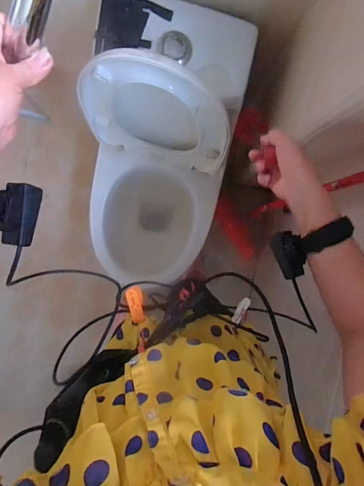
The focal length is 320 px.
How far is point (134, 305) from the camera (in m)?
0.50
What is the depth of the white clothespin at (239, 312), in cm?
59.5
